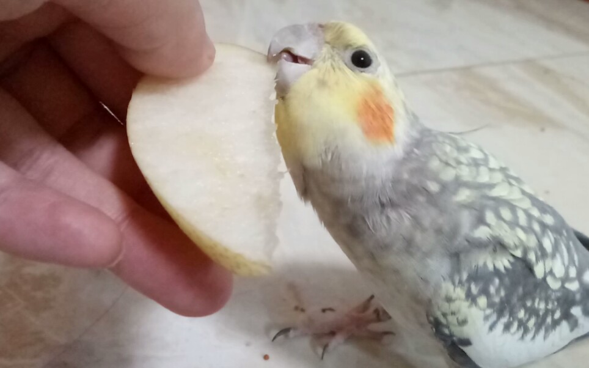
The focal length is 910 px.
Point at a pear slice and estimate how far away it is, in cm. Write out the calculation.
Pixel: (215, 156)
Edges: (197, 77), (242, 275)
Span in pixels = sqrt((242 - 197)**2 + (275 - 77)**2) = 203 px
Actual span ~ 4.8 cm
Depth = focal length * actual span / span in pixels = 910 * 4.8 / 203 = 21.5 cm
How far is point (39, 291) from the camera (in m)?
0.268
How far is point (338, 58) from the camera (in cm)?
20.8
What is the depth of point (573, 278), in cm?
23.4
